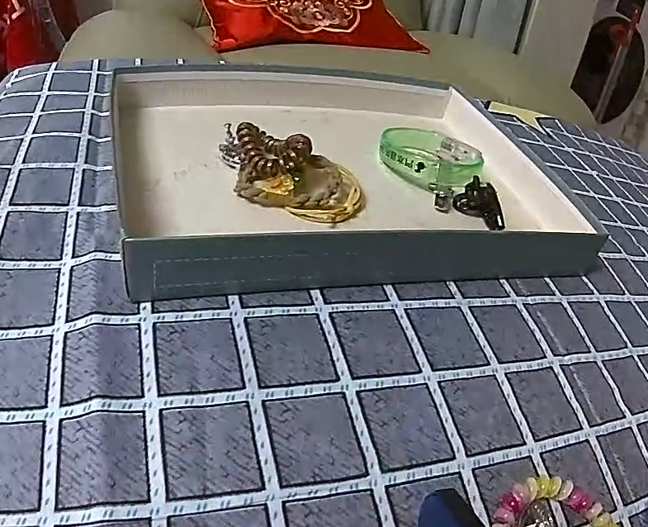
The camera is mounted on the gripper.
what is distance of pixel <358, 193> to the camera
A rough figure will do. 30 cm
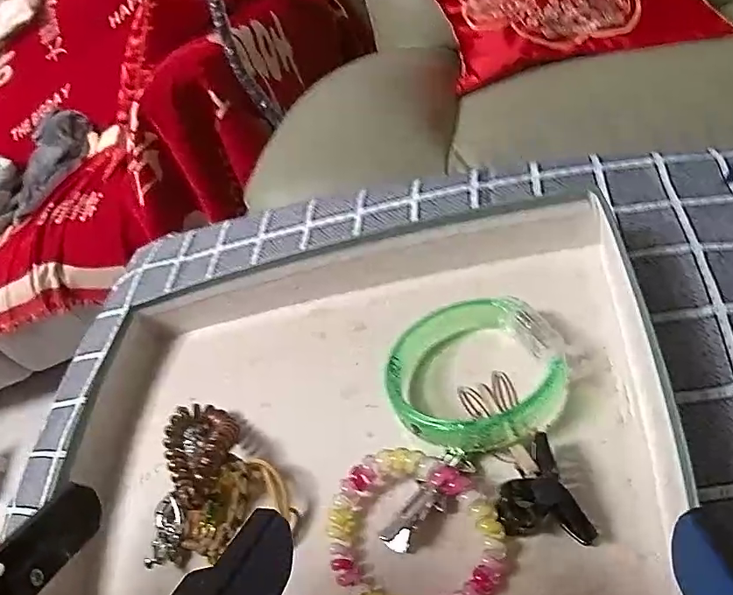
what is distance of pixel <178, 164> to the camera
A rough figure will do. 82 cm
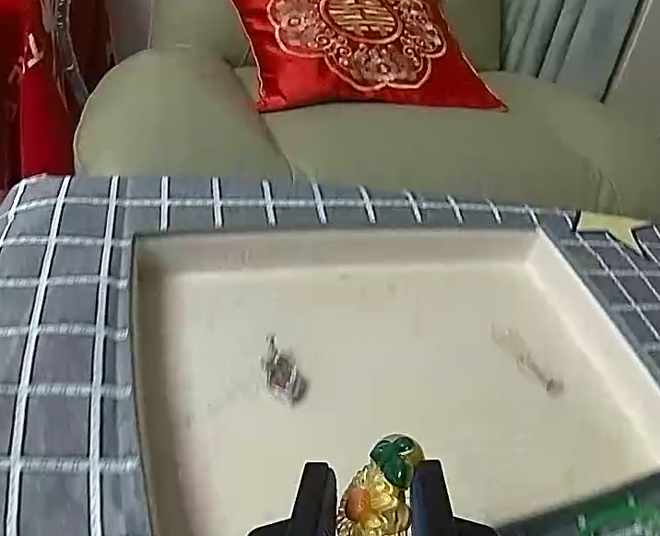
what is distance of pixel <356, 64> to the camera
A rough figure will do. 85 cm
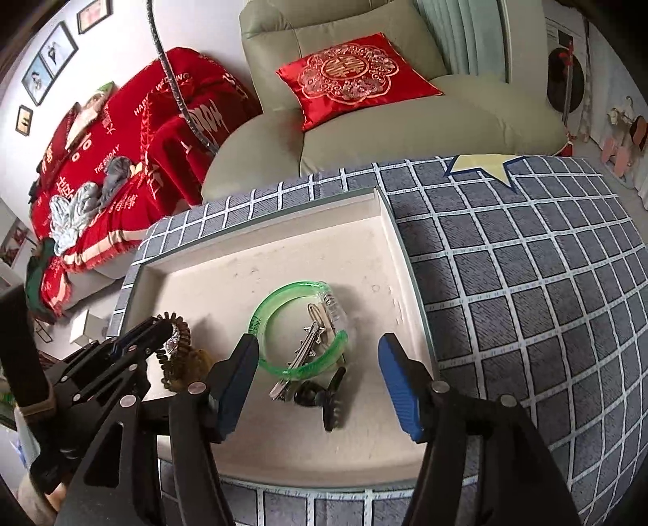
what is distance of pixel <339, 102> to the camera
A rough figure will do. 54 cm
